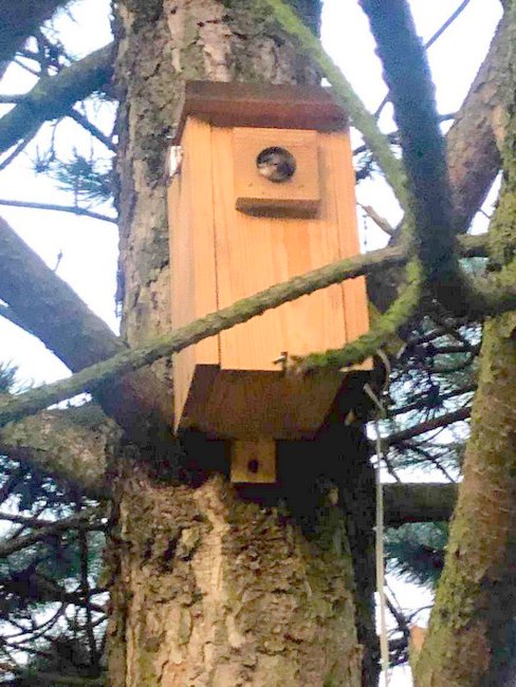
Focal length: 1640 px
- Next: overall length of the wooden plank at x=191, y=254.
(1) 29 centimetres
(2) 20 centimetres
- 1
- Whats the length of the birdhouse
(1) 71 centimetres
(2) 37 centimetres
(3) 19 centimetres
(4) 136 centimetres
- 2
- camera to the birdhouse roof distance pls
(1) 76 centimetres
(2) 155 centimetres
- 2
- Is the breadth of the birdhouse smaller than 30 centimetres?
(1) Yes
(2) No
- 1
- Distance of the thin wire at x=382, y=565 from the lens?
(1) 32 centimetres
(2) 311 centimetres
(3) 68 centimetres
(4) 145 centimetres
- 4
